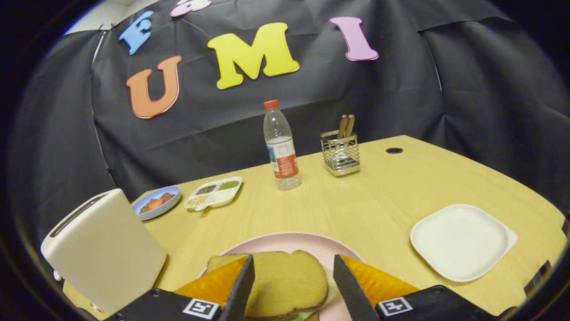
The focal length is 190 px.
The distance from the camera to the pink plate at column 293, row 239 is 24 cm.
The depth of the white divided dish at column 214, row 193 is 51 cm.
The distance from the camera to the spot at column 282, row 96 is 77 cm.
Measured in 3D, the distance from the pink plate at column 293, row 239 to the white divided dish at column 214, row 193 is 34 cm.
In this photo, of the spot at column 166, row 67 and the wooden table at column 365, row 205, the one closer to the camera is the wooden table at column 365, row 205.
Looking at the spot at column 269, row 204 and the spot at column 381, row 111, the one further back is the spot at column 381, row 111.
